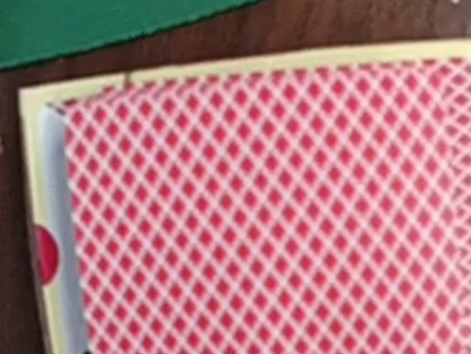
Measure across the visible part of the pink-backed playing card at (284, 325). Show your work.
Physical span ≈ 6.1 cm
Edge pixels: (90, 339), (458, 314)
Apparent span = √((458 - 90)² + (339 - 314)²) = 369 px
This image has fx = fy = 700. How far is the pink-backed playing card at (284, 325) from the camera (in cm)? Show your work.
Depth = focal length × physical span / apparent span = 700 × 6.1 / 369 = 11.6 cm
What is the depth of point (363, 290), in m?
0.11
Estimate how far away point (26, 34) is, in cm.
14.3
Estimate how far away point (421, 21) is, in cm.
14.3
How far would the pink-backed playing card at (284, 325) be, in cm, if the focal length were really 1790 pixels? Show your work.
Depth = focal length × physical span / apparent span = 1790 × 6.1 / 369 = 29.6 cm
